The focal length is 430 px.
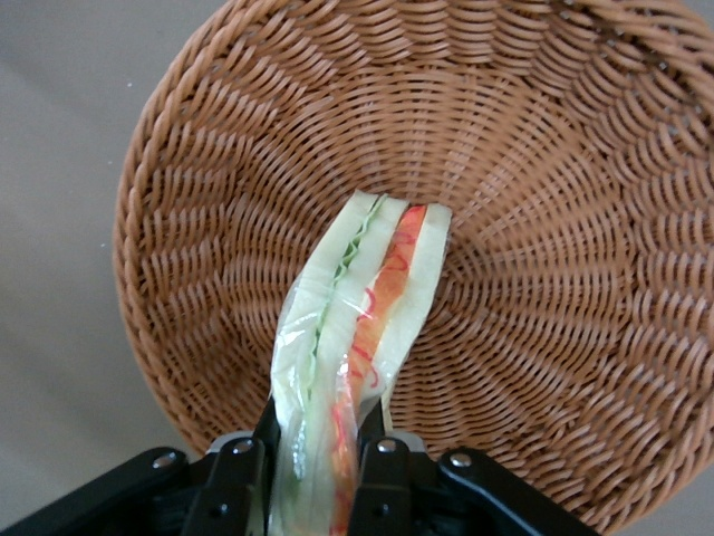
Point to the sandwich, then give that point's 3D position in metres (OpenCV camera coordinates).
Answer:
(363, 302), at (0.001, 0.010, 0.159)

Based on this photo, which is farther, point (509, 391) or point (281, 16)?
point (509, 391)

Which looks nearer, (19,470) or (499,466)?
(499,466)

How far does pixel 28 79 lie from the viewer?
257 millimetres

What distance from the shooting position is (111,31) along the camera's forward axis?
0.24 meters

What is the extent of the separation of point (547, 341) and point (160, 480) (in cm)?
19.5

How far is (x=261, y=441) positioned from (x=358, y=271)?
2.82 inches

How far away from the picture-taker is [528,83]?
200 mm

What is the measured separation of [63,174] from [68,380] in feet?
0.48

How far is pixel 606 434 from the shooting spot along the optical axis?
0.21 metres

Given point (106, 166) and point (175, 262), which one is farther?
point (106, 166)

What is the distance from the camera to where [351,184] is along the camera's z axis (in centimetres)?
22.8

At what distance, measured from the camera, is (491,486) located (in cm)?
9.9

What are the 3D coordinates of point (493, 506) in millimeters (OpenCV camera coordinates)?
(29, 50, 93)

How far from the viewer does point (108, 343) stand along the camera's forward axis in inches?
11.61

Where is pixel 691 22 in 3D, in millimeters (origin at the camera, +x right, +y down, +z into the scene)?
(114, -86, 149)

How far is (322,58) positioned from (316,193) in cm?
6.5

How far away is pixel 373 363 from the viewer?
15.0cm
